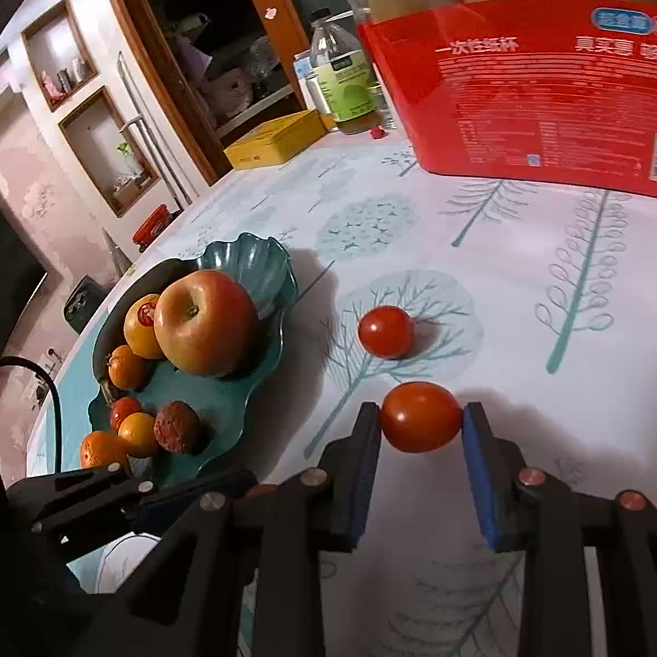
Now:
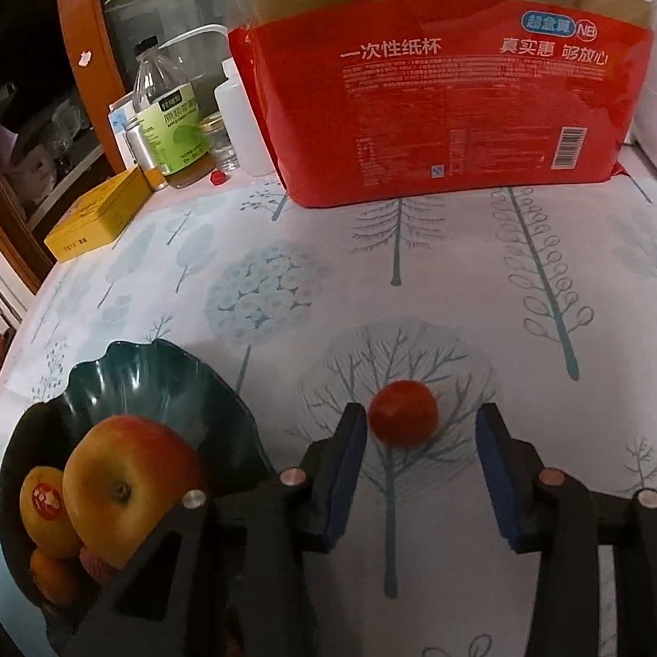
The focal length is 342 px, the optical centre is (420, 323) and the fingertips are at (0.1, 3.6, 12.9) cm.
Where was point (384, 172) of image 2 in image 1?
[486, 153]
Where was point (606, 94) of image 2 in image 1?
out of view
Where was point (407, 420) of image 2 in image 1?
[386, 336]
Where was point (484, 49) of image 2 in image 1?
[562, 47]
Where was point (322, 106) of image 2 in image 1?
[427, 90]
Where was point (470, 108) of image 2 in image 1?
[555, 103]
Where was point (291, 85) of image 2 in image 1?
[402, 72]
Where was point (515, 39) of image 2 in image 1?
[590, 37]
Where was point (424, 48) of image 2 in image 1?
[502, 45]
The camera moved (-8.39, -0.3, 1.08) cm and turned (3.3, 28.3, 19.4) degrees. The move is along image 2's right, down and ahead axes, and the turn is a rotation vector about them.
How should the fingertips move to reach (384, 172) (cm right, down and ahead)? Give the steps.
In image 1: (486, 153)
Lens distortion: noticeable, but triangulation still works here
Corrected for the turn = (486, 153) rotated by (-3.3, -28.3, -19.4) degrees = (255, 183)
Parallax in x = 255 - 384 = -129 px
Pixels from centre = 255 - 420 = -165 px
Depth = (focal length * move right - pixels from centre * move ahead) / parallax = (342 * (-8.39) - (-165) * 1.08) / (-129) = (-2869.38 - (-178.2)) / (-129) = -2691.18 / (-129) = 20.9 cm
Right of the camera ~ -2.4 cm
Down from the camera ~ -9.9 cm
From the fingertips = (right, down, depth) - fingertips = (-2.4, -9.9, 20.9) - (0.1, 3.6, 12.9) = (-2.5, -13.5, 8.0) cm
Would closing now pinch that exact spot? no
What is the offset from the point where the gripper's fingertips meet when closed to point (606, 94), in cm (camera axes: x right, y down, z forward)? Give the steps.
In image 1: out of view, so can't triangulate
Estimated depth ~ 16.7 cm
Right of the camera ~ 12.6 cm
Down from the camera ~ -15.5 cm
From the fingertips = (right, down, depth) - fingertips = (12.6, -15.5, 16.7) - (0.1, 3.6, 12.9) = (12.5, -19.1, 3.8) cm
Would closing now pinch that exact spot? no
